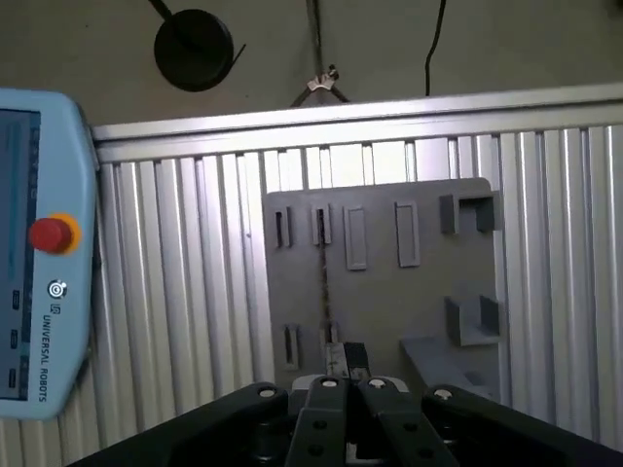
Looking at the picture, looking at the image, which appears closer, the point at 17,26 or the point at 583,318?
the point at 583,318

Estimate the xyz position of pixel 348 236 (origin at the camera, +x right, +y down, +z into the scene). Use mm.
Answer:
(33, -1, 345)

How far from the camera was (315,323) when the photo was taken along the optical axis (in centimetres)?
35.7

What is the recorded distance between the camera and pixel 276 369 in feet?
1.192

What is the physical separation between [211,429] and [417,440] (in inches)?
1.82

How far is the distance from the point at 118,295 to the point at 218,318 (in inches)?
3.92

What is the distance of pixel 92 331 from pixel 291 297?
0.657 feet

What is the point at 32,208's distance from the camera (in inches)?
13.27

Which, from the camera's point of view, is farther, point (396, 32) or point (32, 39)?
point (32, 39)

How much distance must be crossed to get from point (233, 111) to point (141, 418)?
96.9 centimetres

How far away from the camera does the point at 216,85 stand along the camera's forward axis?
115.2 cm

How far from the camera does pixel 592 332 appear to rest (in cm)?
35.5

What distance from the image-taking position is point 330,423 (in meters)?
0.089

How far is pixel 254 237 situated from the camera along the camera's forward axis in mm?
363

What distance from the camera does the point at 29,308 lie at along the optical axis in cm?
34.3

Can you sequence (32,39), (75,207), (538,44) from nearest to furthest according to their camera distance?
1. (75,207)
2. (538,44)
3. (32,39)

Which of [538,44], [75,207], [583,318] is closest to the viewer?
[75,207]

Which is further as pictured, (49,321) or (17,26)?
(17,26)

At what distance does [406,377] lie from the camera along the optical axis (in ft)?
1.172

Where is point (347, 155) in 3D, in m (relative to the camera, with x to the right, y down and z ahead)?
(0.032, -0.076, 0.357)

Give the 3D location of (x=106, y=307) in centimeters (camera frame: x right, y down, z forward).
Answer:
(-19.9, 6.8, 36.9)

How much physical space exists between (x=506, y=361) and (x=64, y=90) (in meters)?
1.396

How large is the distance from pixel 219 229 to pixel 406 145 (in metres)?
0.191
